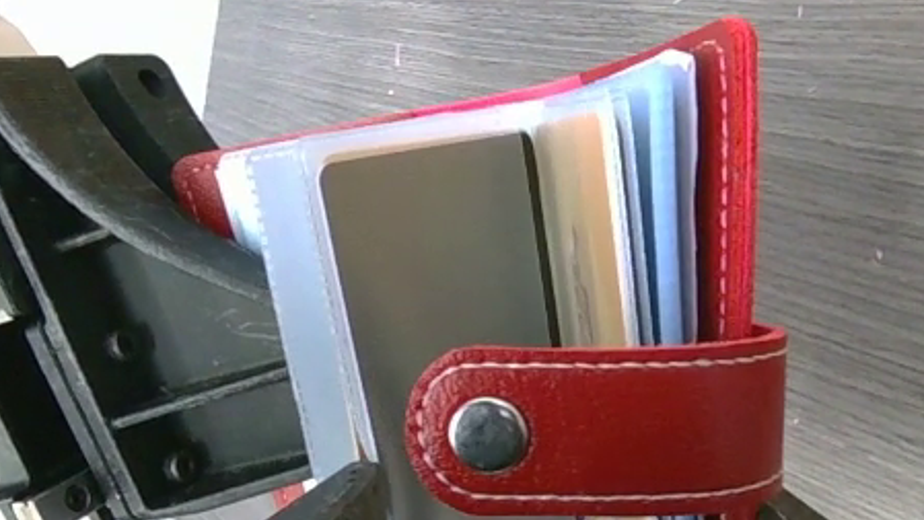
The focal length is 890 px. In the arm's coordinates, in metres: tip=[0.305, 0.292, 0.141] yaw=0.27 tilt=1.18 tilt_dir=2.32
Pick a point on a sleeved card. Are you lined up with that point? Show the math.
Sleeved card: at (441, 284)
Going straight down, the gripper lands at: (917, 480)
Offset right in the picture ~ 0.001 m
Offset up in the picture ~ 0.031 m
Picture right, in the arm's axes = (cos(yaw), sin(yaw)) = (cos(0.27), sin(0.27)) = (0.964, 0.267)
Picture up, in the arm's axes = (-sin(yaw), cos(yaw)) = (-0.267, 0.964)
Move = offset right * picture right + offset up * picture up = 0.001 * (0.964, 0.267) + 0.031 * (-0.267, 0.964) = (-0.007, 0.030) m
Target = tip + move = (0.305, 0.292) + (-0.007, 0.030) = (0.298, 0.322) m
Length of the move = sqrt((-0.007)**2 + 0.030**2) = 0.031 m
Lined up (within 0.02 m)? 0.031 >= 0.02, so no
